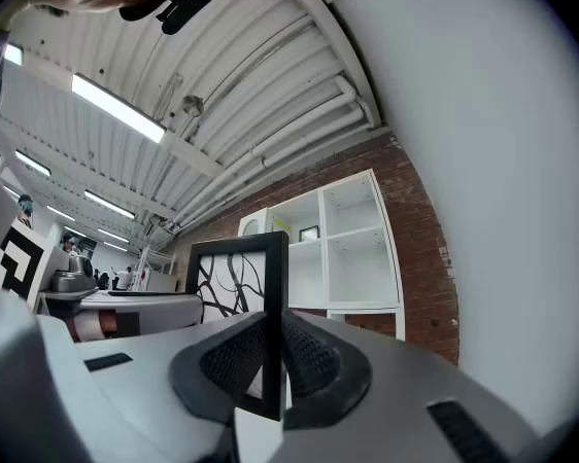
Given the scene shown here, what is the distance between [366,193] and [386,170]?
369mm

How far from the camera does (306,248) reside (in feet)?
2.814

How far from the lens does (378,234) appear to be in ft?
2.160

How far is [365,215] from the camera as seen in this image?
904mm

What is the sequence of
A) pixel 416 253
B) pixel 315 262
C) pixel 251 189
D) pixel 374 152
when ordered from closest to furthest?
pixel 416 253 < pixel 315 262 < pixel 374 152 < pixel 251 189

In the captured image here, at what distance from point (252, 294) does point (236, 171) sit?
167.2 centimetres

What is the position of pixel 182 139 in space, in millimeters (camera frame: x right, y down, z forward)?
(-1251, -1119, 1454)

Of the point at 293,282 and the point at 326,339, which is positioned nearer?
the point at 326,339

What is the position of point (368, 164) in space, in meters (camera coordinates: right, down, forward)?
(0.620, -0.523, 1.109)

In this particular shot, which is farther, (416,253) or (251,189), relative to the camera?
(251,189)

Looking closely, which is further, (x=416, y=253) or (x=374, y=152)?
(x=374, y=152)

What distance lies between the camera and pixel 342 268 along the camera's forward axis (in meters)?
0.849

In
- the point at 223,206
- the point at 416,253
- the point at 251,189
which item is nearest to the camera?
the point at 416,253

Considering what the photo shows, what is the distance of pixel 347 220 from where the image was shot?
956 mm

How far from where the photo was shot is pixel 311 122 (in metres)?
1.152

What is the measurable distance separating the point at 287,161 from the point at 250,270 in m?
1.518

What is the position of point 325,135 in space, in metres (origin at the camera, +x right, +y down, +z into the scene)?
(0.300, -0.782, 1.149)

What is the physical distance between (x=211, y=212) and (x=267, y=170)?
4.311 ft

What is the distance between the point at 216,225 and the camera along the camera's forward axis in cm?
217.7

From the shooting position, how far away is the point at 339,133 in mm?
1181

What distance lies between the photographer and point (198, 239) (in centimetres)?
242.9

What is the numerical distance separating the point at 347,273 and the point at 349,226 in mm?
281

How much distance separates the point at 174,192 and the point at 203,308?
10.006ft
